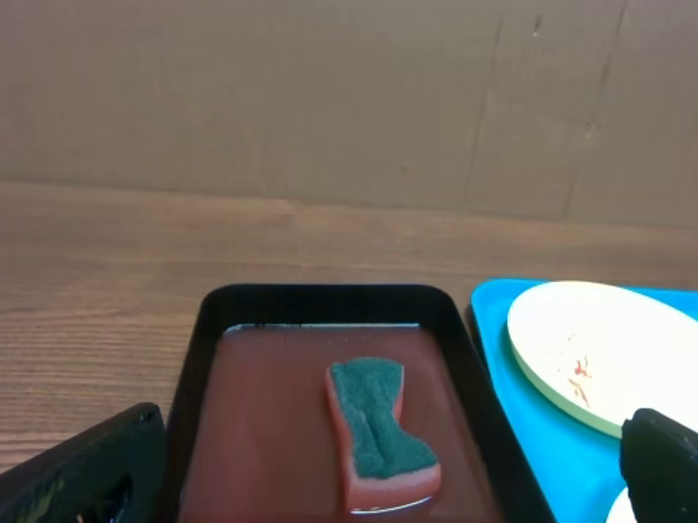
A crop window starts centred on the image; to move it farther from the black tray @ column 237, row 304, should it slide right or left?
right

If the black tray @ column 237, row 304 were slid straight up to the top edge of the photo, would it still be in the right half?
no

